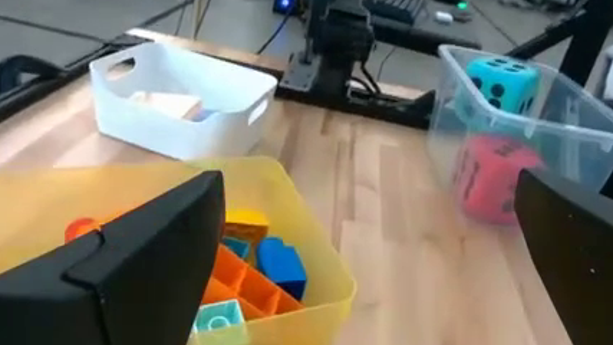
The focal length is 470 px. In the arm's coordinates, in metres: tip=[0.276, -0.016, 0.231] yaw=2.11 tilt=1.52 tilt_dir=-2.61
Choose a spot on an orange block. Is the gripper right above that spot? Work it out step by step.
Orange block: pixel (237, 282)
Going straight down, the gripper lands: below the picture
Error right in the picture ≈ -0.041 m
Error up in the picture ≈ 0.163 m
Picture right, in the arm's axes = (cos(yaw), sin(yaw)) = (cos(2.11), sin(2.11)) = (-0.513, 0.858)
Picture up, in the arm's axes = (-sin(yaw), cos(yaw)) = (-0.858, -0.513)
Move = error right × picture right + error up × picture up = -0.041 × (-0.513, 0.858) + 0.163 × (-0.858, -0.513) = (-0.119, -0.119) m
Target = tip + move = (0.276, -0.016) + (-0.119, -0.119) = (0.157, -0.135) m
Distance to move = √((-0.119)² + (-0.119)²) = 0.168 m
Lined up (within 0.02 m)? 0.168 ≥ 0.02, so no
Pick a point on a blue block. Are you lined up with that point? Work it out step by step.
Blue block: pixel (276, 255)
Going straight down, the gripper lands: below the picture
Error right in the picture ≈ -0.017 m
Error up in the picture ≈ 0.214 m
Picture right, in the arm's axes = (cos(yaw), sin(yaw)) = (cos(2.11), sin(2.11)) = (-0.513, 0.858)
Picture up, in the arm's axes = (-sin(yaw), cos(yaw)) = (-0.858, -0.513)
Move = error right × picture right + error up × picture up = -0.017 × (-0.513, 0.858) + 0.214 × (-0.858, -0.513) = (-0.175, -0.124) m
Target = tip + move = (0.276, -0.016) + (-0.175, -0.124) = (0.101, -0.140) m
Distance to move = √((-0.175)² + (-0.124)²) = 0.214 m
Lined up (within 0.02 m)? 0.214 ≥ 0.02, so no
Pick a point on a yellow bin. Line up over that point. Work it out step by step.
Yellow bin: pixel (10, 210)
Going straight down, the gripper lands: below the picture
Error right in the picture ≈ -0.230 m
Error up in the picture ≈ 0.209 m
Picture right, in the arm's axes = (cos(yaw), sin(yaw)) = (cos(2.11), sin(2.11)) = (-0.513, 0.858)
Picture up, in the arm's axes = (-sin(yaw), cos(yaw)) = (-0.858, -0.513)
Move = error right × picture right + error up × picture up = -0.230 × (-0.513, 0.858) + 0.209 × (-0.858, -0.513) = (-0.061, -0.305) m
Target = tip + move = (0.276, -0.016) + (-0.061, -0.305) = (0.215, -0.321) m
Distance to move = √((-0.061)² + (-0.305)²) = 0.311 m
Lined up before moving (within 0.02 m)? 0.311 ≥ 0.02, so no
